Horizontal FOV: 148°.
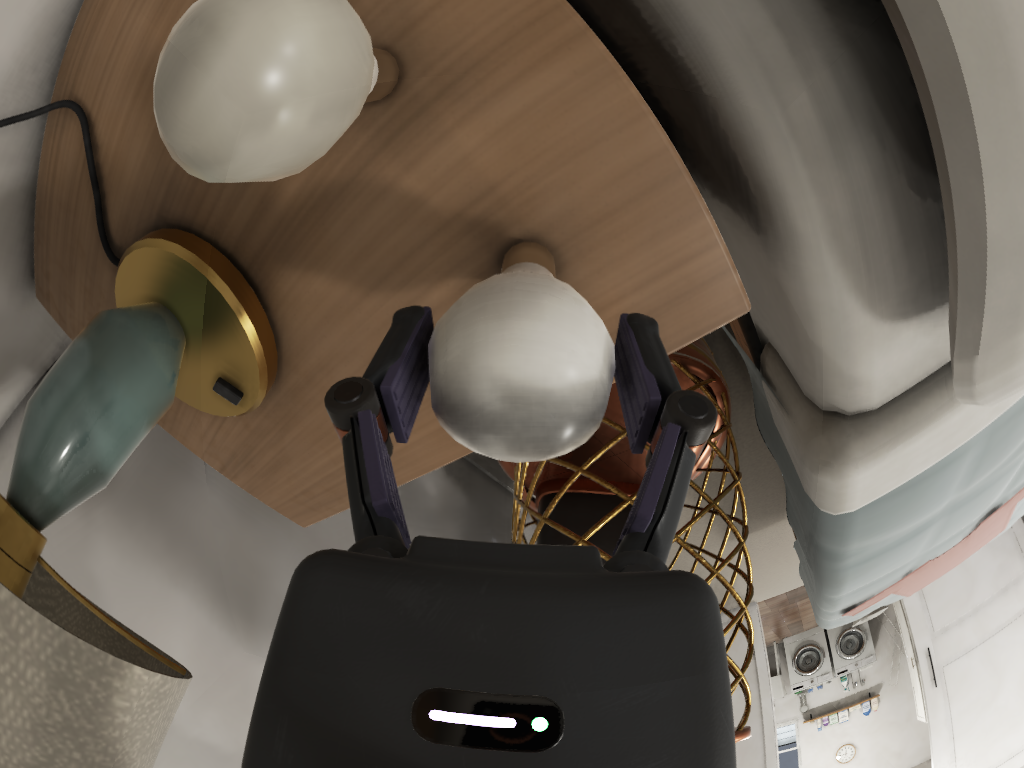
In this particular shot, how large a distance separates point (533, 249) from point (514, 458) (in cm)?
9.9

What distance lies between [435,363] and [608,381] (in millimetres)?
49

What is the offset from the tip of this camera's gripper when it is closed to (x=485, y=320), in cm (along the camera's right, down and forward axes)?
(-1.1, -0.5, -3.6)

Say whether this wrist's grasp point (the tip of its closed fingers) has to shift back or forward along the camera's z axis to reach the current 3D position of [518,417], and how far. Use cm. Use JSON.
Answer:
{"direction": "back", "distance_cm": 3.7}

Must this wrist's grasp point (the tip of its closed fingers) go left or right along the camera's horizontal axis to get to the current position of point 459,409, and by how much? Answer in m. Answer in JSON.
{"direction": "left", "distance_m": 0.018}

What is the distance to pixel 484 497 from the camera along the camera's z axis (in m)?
1.051

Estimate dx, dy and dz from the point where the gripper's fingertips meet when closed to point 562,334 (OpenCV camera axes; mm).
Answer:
(9, -2, -38)

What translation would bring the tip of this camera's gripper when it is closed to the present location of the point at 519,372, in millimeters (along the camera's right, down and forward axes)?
(-2, 8, -40)

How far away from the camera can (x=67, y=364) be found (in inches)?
4.31

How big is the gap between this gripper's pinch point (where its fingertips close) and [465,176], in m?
0.085

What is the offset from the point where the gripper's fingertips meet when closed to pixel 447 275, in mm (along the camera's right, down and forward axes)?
(-36, -43, 53)

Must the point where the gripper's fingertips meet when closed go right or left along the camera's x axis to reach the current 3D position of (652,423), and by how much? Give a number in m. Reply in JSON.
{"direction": "right", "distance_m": 0.036}

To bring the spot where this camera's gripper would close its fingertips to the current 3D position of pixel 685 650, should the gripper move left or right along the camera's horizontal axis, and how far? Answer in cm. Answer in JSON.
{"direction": "right", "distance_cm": 2.0}

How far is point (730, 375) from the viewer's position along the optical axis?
91.5 centimetres

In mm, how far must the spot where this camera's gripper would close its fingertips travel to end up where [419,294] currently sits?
88

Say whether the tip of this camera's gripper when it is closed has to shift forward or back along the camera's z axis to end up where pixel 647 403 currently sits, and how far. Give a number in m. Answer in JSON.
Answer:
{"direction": "back", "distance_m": 0.033}

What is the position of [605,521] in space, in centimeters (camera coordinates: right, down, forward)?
(12.5, 18.4, 50.0)

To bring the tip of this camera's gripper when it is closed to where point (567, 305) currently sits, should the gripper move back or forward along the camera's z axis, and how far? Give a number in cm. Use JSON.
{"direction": "back", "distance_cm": 3.2}

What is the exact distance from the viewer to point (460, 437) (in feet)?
0.372

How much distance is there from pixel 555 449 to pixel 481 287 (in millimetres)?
50
